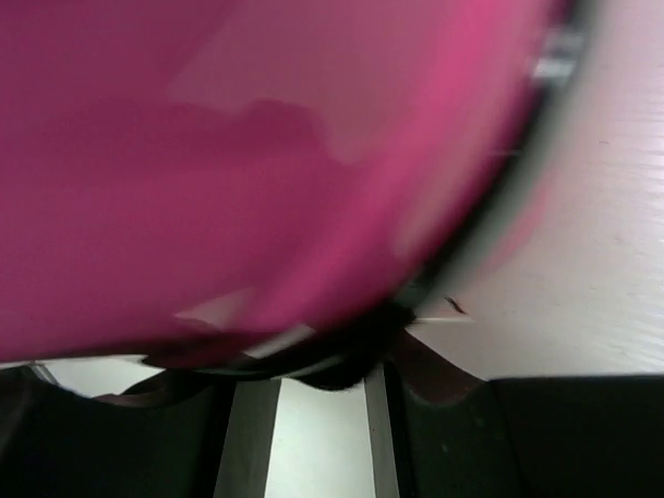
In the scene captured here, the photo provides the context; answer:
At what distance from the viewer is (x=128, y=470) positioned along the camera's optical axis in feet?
0.152

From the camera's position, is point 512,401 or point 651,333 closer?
point 512,401

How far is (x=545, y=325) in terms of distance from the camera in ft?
0.531

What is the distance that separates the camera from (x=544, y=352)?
0.529ft

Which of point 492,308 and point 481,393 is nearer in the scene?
point 481,393

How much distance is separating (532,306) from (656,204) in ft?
0.179

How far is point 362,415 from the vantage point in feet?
0.690

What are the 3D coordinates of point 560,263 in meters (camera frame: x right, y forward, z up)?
(0.086, 0.161, -0.005)

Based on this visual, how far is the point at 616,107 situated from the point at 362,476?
0.192 m

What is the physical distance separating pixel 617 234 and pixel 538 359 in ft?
0.176

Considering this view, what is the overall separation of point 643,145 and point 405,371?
0.130 meters

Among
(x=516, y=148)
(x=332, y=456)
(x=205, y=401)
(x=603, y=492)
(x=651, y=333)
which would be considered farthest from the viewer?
(x=332, y=456)

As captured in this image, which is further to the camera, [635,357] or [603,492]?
[635,357]

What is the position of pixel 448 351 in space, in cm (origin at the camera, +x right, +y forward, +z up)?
(5.0, 18.5, -4.4)

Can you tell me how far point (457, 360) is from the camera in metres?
0.182

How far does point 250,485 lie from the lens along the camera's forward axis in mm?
89

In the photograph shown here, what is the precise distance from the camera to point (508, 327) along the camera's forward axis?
0.170 meters

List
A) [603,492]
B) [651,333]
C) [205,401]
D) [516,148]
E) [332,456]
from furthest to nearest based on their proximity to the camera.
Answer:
[332,456], [516,148], [651,333], [205,401], [603,492]

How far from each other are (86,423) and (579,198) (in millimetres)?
169

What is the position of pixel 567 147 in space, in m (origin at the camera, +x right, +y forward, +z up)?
(0.090, 0.163, 0.039)

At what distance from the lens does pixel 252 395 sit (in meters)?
0.092

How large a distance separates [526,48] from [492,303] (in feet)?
0.347

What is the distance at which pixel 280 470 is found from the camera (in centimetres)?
24.1
